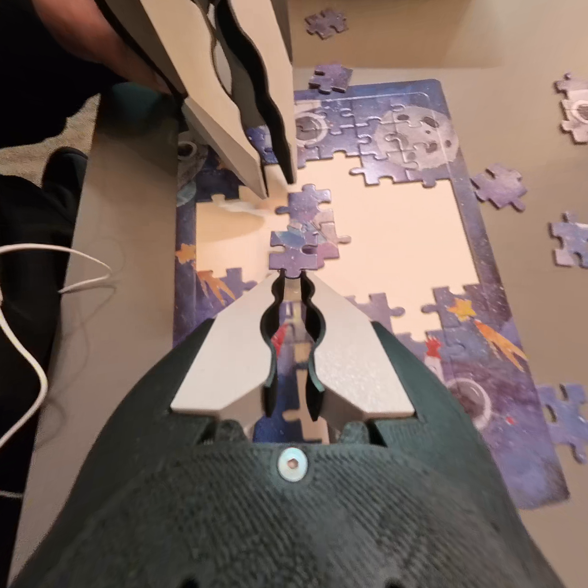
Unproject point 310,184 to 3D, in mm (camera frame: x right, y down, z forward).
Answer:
(12, -82, 184)

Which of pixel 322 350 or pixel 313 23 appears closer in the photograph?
pixel 322 350

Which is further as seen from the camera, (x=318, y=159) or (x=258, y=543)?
(x=318, y=159)

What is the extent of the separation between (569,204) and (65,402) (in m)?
0.362

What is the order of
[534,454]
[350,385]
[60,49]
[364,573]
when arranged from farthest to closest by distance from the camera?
[60,49], [534,454], [350,385], [364,573]

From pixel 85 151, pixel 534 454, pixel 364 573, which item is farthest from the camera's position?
pixel 85 151

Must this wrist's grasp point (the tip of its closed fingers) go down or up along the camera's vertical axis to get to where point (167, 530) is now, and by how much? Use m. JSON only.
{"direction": "down", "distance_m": 0.054}

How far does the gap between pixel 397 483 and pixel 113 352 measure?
0.174m

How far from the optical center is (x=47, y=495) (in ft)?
0.452

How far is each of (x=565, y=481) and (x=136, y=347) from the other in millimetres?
258

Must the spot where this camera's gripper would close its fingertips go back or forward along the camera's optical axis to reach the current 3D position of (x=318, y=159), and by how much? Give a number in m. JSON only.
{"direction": "forward", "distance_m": 0.037}

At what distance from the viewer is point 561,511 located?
13.1 centimetres

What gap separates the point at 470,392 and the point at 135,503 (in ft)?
0.556

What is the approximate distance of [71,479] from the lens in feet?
0.458

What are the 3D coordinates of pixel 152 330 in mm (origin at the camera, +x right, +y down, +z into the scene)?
(-91, 24, 160)

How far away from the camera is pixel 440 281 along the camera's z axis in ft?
0.539

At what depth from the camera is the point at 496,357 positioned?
151mm

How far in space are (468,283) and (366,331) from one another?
4.63 inches

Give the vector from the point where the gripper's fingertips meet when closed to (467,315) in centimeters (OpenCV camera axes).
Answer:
(11.1, 2.8, 0.5)

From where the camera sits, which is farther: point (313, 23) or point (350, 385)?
point (313, 23)

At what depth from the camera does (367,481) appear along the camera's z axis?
47 millimetres

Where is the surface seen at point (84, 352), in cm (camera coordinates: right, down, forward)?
(-13.3, 3.8, 15.7)

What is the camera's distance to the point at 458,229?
173 mm

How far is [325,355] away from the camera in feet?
0.261

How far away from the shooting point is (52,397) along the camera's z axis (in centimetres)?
15.1

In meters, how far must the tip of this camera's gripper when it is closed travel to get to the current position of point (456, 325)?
0.109

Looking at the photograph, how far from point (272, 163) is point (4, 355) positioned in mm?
197
